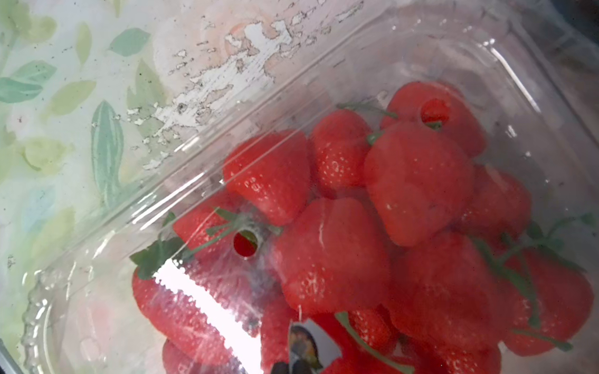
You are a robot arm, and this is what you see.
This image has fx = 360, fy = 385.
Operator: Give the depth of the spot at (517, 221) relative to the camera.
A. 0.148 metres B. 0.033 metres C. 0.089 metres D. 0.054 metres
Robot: A
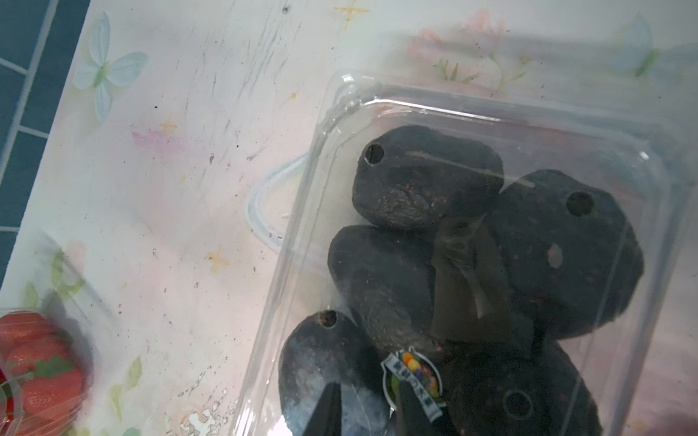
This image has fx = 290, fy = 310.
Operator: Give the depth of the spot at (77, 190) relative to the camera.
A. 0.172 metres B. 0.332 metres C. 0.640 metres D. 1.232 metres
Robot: B
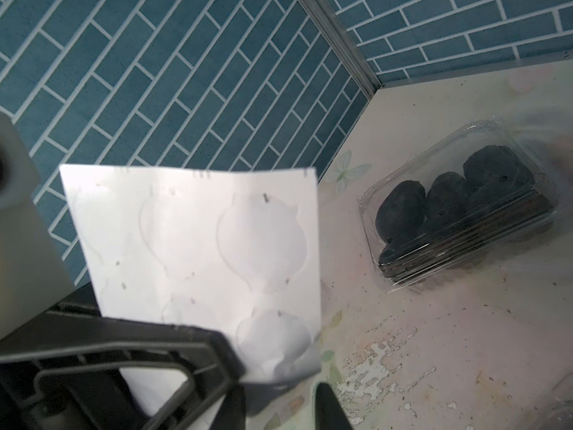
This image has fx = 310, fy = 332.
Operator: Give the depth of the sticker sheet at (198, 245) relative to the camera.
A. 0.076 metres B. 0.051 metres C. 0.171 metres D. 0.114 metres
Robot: A
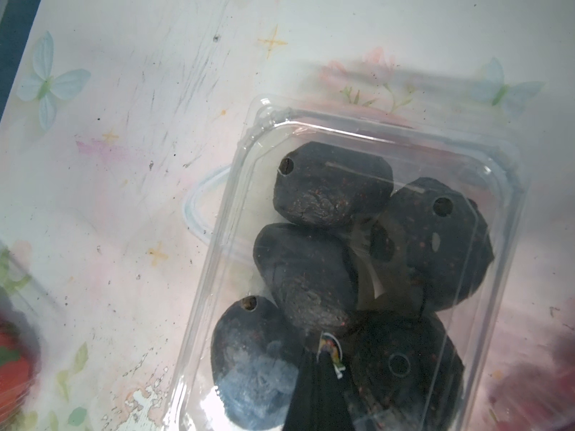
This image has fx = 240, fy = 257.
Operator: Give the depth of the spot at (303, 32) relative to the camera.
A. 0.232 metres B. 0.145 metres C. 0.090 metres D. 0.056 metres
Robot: A
